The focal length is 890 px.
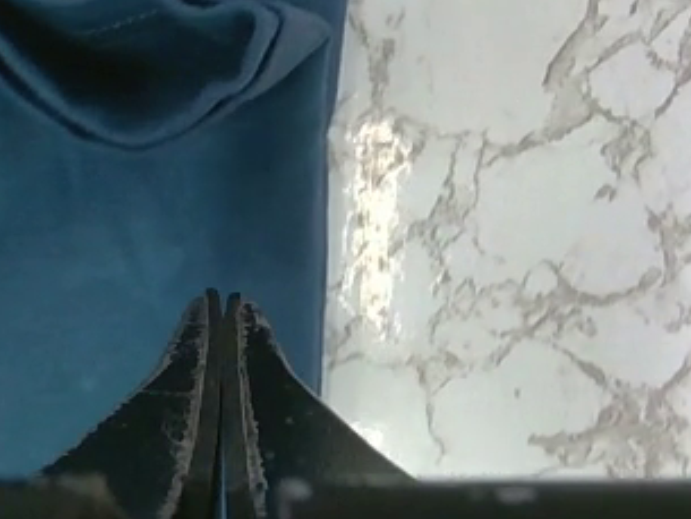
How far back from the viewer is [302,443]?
0.291 ft

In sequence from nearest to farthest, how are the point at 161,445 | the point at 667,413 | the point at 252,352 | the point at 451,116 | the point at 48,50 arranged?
1. the point at 161,445
2. the point at 252,352
3. the point at 48,50
4. the point at 451,116
5. the point at 667,413

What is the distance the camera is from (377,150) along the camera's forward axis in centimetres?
18.2

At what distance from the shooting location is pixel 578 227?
191 millimetres

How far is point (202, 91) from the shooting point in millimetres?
152

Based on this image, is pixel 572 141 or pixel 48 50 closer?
pixel 48 50

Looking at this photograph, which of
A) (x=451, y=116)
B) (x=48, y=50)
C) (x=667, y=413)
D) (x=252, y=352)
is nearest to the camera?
(x=252, y=352)

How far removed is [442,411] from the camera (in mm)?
197

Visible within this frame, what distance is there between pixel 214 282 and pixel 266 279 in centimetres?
1.0

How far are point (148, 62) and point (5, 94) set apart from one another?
27mm

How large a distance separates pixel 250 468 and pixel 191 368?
31mm

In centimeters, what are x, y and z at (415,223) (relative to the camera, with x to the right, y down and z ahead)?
(1.4, -0.8, 18.7)

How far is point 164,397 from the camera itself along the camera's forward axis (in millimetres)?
100

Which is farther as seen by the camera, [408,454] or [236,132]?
[408,454]

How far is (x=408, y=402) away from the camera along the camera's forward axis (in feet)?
0.64

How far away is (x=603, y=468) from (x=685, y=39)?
0.304ft

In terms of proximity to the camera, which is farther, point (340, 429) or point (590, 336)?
point (590, 336)

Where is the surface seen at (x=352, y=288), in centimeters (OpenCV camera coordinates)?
(0.1, 0.6, 18.8)

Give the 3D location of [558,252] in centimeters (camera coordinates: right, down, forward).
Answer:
(4.4, -0.2, 19.2)

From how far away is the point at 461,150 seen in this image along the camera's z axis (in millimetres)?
185

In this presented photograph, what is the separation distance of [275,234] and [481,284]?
46 millimetres

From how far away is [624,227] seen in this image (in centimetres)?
19.3
